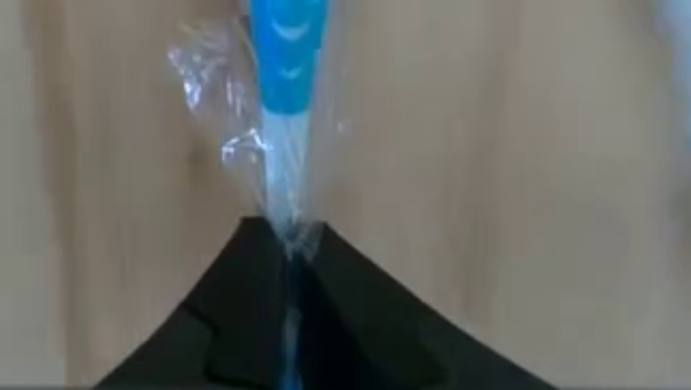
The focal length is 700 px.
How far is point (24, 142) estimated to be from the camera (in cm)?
10.2

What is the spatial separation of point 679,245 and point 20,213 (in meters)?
0.115

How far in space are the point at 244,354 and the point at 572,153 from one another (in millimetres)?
82

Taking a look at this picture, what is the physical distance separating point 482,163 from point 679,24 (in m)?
0.041

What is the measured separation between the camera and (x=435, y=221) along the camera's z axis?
12.4 centimetres

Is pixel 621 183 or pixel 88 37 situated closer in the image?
pixel 88 37

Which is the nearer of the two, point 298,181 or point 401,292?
point 401,292

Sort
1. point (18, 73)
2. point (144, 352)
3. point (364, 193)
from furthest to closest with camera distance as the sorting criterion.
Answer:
point (364, 193) → point (18, 73) → point (144, 352)

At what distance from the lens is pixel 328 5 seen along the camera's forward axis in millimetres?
109

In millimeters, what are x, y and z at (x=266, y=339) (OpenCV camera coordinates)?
(-8, 14, 69)

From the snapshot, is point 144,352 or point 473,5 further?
point 473,5

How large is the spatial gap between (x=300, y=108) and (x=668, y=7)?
2.56 inches

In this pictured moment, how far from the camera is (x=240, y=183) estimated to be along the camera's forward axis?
4.45 inches

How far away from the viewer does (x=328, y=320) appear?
8.0 centimetres

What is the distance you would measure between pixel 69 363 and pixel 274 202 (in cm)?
4.4

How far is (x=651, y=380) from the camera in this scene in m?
0.144

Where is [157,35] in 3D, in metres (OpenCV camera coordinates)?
(-0.029, -0.025, 0.103)

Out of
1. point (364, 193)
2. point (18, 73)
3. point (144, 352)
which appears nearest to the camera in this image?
point (144, 352)

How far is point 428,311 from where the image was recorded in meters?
0.078

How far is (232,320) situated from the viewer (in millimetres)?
72

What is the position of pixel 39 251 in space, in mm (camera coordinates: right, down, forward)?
(-49, 9, 107)

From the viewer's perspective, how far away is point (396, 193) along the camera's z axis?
0.121 m

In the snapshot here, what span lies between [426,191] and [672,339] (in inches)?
2.24
